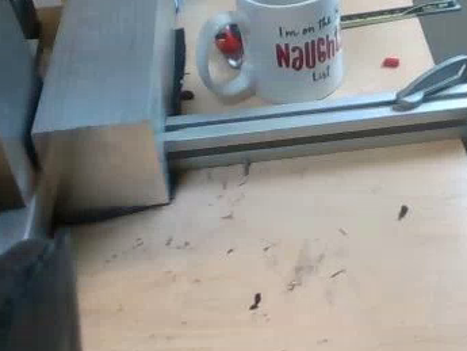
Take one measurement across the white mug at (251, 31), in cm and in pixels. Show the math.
True span ≈ 10.9 cm
Edges: (199, 34), (338, 26)
Span in pixels = √((338 - 199)² + (34 - 26)²) = 139 px
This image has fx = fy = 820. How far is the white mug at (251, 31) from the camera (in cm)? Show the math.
Depth = focal length × true span / span in pixels = 820 × 10.9 / 139 = 64.3 cm
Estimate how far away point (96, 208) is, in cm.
58.0
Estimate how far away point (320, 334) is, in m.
0.495
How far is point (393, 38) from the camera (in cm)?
73.9
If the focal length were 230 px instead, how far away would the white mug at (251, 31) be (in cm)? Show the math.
Depth = focal length × true span / span in pixels = 230 × 10.9 / 139 = 18.0 cm
